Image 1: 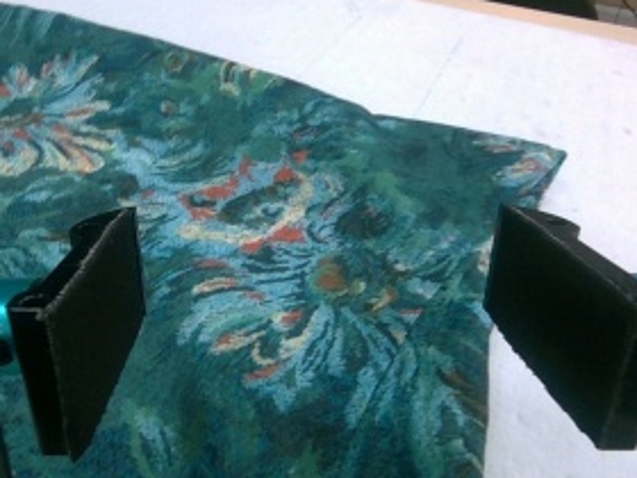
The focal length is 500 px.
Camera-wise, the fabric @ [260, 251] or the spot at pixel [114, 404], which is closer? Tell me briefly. The spot at pixel [114, 404] is nearer.
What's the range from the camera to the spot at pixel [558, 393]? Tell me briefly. Roughly 9 centimetres from the viewpoint.
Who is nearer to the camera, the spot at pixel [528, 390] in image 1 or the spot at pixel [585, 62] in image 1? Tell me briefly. That's the spot at pixel [528, 390] in image 1.
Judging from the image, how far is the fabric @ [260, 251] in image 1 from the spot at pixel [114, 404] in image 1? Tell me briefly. Approximately 7 centimetres.
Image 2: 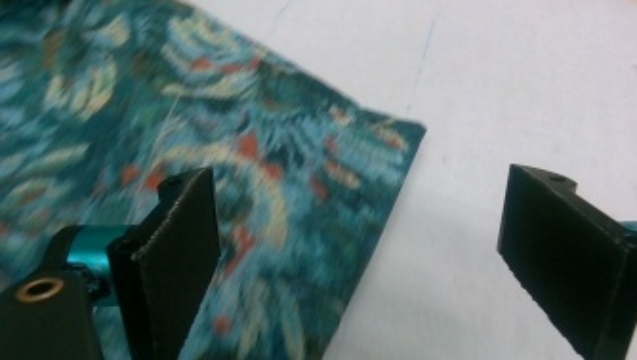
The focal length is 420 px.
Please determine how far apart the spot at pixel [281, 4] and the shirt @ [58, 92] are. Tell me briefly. That's roughly 11 centimetres.
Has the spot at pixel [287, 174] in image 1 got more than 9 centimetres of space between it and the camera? yes
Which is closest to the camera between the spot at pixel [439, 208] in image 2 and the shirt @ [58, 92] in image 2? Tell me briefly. Should be the spot at pixel [439, 208] in image 2.
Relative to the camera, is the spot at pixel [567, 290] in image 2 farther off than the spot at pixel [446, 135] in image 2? no
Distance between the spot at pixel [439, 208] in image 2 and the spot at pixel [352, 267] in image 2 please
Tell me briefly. About 4 centimetres.
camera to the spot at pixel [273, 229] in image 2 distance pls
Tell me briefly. I'd estimate 13 centimetres.
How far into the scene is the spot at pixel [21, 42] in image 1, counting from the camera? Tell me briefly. Approximately 28 centimetres.
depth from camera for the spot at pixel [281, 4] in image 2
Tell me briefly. 21 centimetres or so.
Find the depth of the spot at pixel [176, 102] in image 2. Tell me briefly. 17 centimetres from the camera.
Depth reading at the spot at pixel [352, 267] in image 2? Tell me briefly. It's roughly 13 centimetres from the lens.
